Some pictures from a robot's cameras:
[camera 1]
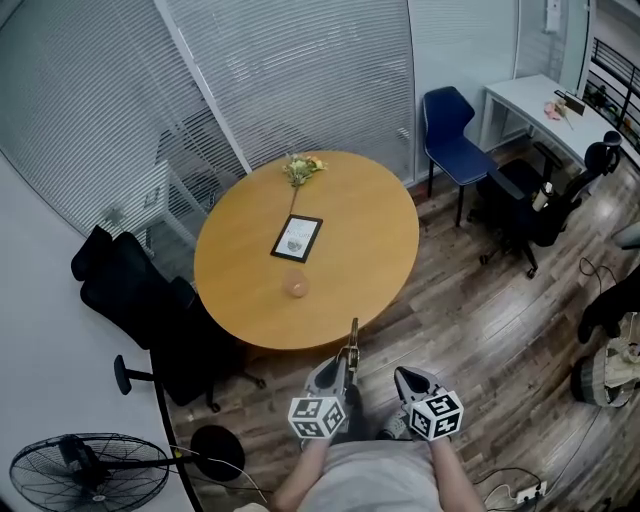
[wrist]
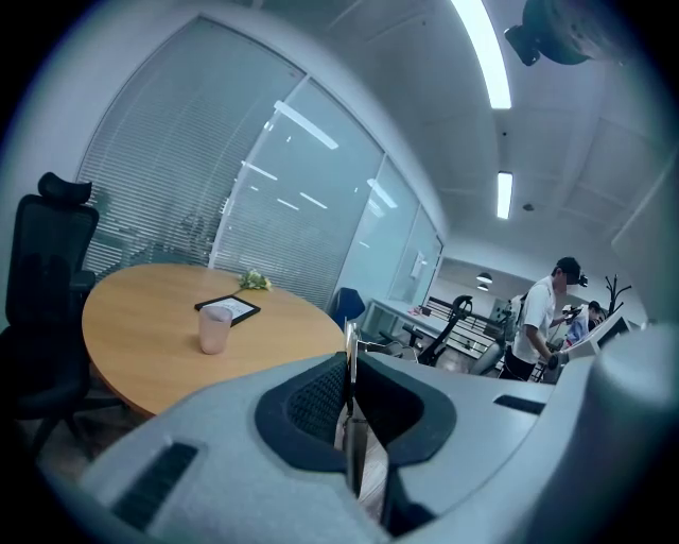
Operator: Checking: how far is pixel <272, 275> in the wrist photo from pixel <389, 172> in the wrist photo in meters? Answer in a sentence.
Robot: I'd say 1.66 metres.
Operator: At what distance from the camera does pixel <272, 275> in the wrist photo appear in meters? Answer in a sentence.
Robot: I'd say 1.14 metres.
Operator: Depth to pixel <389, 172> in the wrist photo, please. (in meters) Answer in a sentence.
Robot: The depth is 1.64 metres.
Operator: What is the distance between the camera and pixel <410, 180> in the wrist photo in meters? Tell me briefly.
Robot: Depth: 1.91 metres.
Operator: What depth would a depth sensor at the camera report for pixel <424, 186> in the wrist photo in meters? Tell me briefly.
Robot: Somewhere near 2.19 metres.
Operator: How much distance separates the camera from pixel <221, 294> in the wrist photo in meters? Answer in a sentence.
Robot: It's about 0.59 metres away.
